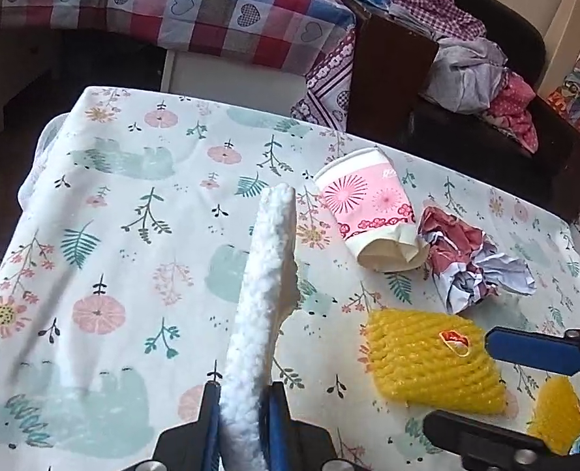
the white foam sheet seen at <262, 310> depth (from camera): 11.3 cm
dist the white foam sheet seen at <262, 310> to the crumpled paper ball seen at <471, 258>: 17.6 cm
measured depth of the crushed pink paper cup seen at <370, 215>: 22.2 cm
the crushed pink paper cup seen at <370, 215>–the floral tablecloth seen at <119, 271> distance: 13.5 cm
